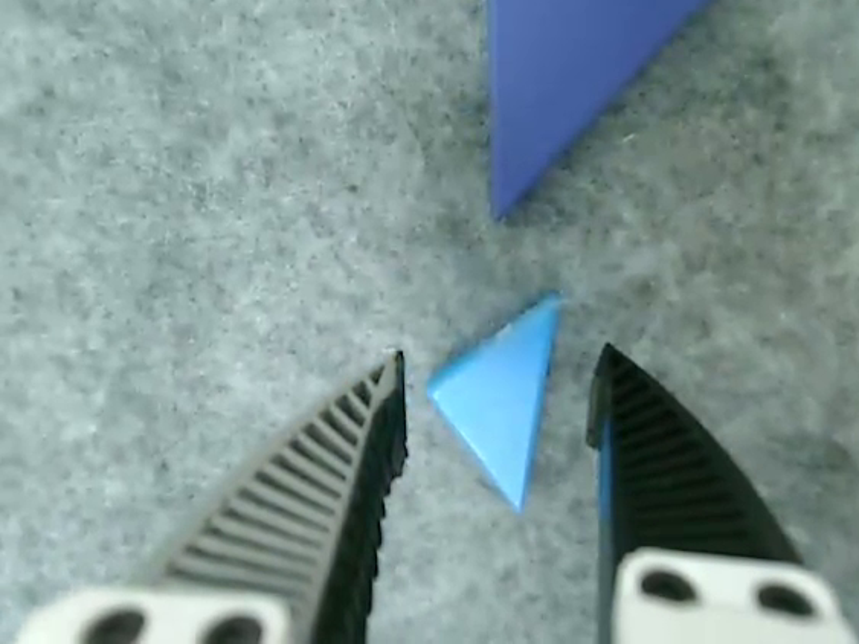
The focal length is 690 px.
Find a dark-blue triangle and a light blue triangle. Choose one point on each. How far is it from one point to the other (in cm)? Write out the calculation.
Dark-blue triangle: pixel (577, 22), depth ≈ 12.9 cm
Light blue triangle: pixel (485, 392), depth ≈ 14.4 cm
Offset across the image ≈ 7.4 cm
Depth offset = 14.4 - 12.9 = 1.5 cm
Straight-line distance = √(offset across the image² + depth offset²) = √(7.4² + 1.5²) = 7.6 cm
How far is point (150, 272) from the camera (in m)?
0.148
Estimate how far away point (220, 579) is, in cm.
7.8
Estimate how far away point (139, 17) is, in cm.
13.9
